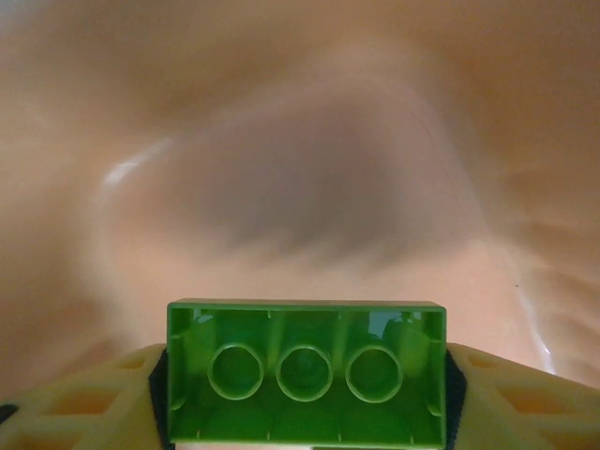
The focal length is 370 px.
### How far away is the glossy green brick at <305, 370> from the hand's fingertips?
about 1.1 centimeters

